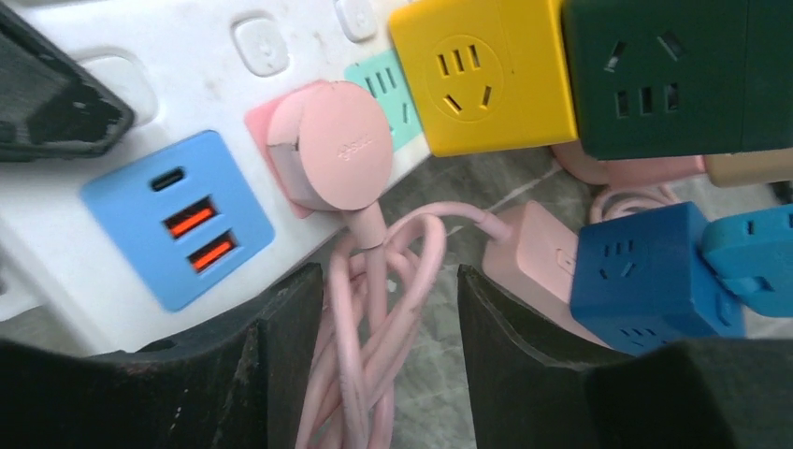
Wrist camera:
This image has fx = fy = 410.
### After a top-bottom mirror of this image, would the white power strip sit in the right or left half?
left

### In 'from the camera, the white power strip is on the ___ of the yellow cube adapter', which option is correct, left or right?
left

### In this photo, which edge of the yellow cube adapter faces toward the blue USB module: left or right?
left

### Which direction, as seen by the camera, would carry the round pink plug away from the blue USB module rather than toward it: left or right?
right

